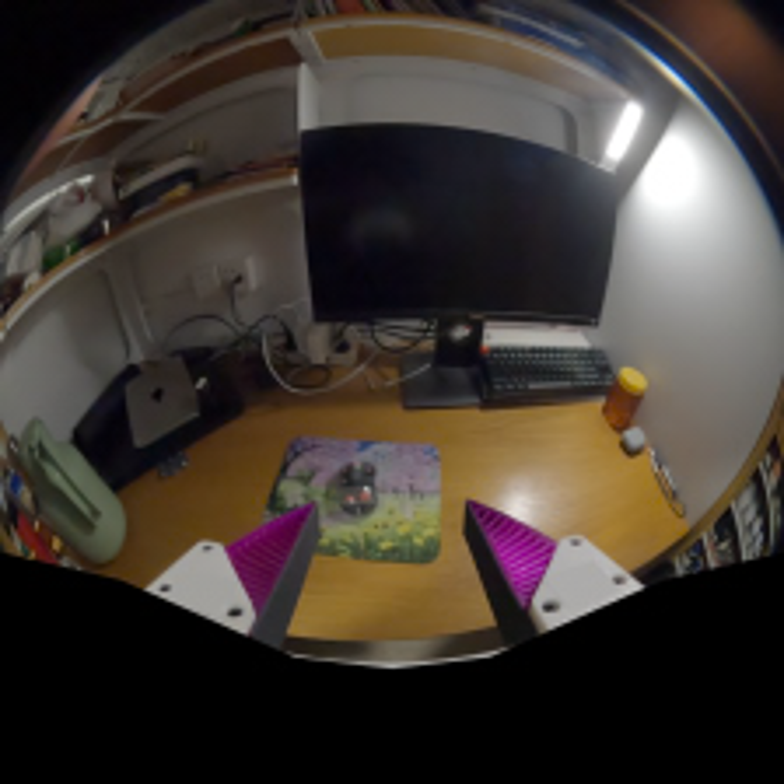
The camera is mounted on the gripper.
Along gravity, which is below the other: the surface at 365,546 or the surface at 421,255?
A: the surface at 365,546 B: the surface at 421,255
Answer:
A
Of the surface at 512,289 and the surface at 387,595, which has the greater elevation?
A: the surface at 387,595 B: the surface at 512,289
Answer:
B
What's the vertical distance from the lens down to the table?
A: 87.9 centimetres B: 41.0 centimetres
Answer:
B
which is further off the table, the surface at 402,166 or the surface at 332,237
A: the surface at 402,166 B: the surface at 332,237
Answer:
A
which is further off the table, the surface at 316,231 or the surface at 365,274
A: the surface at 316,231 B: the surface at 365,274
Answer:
A
